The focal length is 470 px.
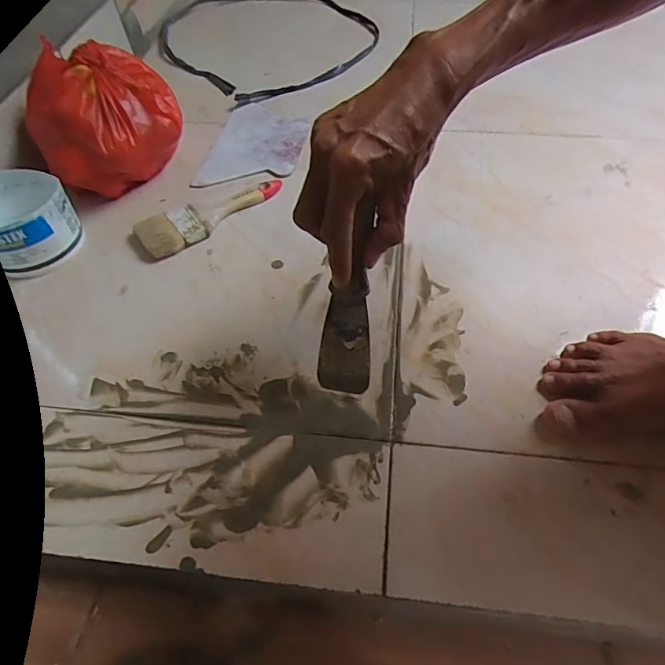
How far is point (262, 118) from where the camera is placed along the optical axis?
733mm

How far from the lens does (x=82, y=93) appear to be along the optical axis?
1.756 feet

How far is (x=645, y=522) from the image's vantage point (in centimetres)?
36.8

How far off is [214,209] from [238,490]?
351mm

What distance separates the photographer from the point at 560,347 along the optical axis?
1.522 feet

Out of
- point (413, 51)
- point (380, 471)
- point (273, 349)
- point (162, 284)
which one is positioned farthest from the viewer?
point (162, 284)

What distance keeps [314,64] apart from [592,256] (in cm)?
80.7

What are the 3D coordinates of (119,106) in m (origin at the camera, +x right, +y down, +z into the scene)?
(-0.249, -0.265, 0.554)

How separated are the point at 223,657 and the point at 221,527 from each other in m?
0.093

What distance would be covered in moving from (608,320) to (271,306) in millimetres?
352

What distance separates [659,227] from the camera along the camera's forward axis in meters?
0.562

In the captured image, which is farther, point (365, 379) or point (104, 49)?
point (104, 49)

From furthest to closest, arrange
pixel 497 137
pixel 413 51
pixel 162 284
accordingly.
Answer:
pixel 497 137 → pixel 162 284 → pixel 413 51

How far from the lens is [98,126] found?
539mm

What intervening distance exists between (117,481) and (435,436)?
27.2cm

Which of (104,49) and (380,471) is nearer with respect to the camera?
(380,471)

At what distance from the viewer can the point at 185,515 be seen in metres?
0.377

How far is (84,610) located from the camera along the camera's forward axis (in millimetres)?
376

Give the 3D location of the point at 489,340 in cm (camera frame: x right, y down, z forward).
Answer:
(15.8, 0.8, 47.6)

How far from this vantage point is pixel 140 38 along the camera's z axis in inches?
33.77

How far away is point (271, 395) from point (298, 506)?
10.6cm

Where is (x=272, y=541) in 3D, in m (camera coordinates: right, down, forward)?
(-0.046, 0.161, 0.363)
